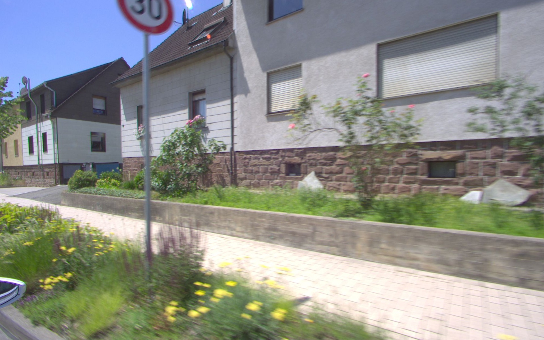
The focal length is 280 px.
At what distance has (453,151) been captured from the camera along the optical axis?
5.88m

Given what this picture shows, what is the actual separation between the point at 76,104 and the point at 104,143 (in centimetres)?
324

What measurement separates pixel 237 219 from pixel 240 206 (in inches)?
12.5

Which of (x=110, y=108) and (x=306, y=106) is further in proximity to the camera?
(x=110, y=108)

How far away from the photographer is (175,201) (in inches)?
301

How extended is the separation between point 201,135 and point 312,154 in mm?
4412

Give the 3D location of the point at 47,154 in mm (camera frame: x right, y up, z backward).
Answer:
(-17303, 1505, -21440)

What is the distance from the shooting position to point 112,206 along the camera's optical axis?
936cm

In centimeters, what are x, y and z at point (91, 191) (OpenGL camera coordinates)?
(-690, -61, -1064)

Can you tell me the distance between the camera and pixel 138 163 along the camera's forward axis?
13614mm

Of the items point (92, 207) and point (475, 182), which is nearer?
point (475, 182)

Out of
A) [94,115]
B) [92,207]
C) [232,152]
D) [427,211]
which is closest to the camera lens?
[427,211]

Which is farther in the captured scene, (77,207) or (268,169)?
(77,207)

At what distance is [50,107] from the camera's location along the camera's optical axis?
20.7 m

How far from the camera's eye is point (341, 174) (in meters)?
7.33

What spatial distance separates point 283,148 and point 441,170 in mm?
4108

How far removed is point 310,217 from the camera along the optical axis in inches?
193

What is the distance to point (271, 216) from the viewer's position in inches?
210

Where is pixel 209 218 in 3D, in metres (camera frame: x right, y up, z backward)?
(-1.45, -0.96, -6.45)

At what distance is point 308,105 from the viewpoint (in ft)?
16.4

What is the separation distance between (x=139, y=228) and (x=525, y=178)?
8.41 metres

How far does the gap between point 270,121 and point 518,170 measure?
6.00 m

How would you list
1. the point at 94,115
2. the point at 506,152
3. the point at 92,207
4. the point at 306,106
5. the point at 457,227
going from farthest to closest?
the point at 94,115, the point at 92,207, the point at 506,152, the point at 306,106, the point at 457,227
